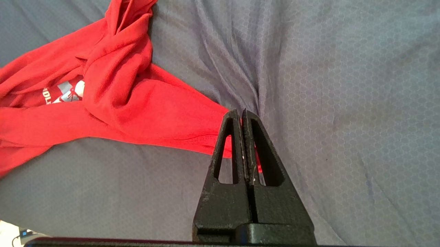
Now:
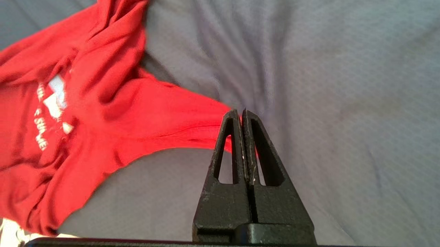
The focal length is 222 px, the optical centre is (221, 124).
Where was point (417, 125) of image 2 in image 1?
[405, 135]
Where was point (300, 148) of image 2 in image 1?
[296, 157]
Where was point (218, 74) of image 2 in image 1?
[218, 86]
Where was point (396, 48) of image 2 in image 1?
[384, 63]
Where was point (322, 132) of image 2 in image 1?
[316, 142]
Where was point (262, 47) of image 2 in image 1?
[260, 61]
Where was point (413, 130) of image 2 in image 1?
[401, 140]
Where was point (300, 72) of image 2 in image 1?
[296, 85]
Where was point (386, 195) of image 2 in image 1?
[378, 201]
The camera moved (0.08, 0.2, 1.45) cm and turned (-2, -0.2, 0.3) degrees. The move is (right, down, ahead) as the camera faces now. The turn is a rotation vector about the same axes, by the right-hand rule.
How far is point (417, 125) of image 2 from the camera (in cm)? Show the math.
Match in image 1: (405, 135)
Lens distortion: small
Corrected for the turn = (405, 135) rotated by (2, 0.2, -0.3) degrees = (406, 126)
Disparity in x = 406 - 417 = -11 px
Pixels from centre = 406 - 221 = 185 px
Depth = (focal length × move right - pixels from centre × move ahead) / disparity = (222 × 0.08 - 185 × 1.45) / (-11) = (17.76 - 268.25) / (-11) = -250.49 / (-11) = 22.8 cm
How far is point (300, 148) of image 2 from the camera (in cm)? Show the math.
Match in image 1: (296, 157)
Lens distortion: small
Corrected for the turn = (296, 157) rotated by (2, 0.2, -0.3) degrees = (297, 149)
Disparity in x = 297 - 300 = -3 px, too small to triangulate
Estimated depth ≈ 25.9 cm
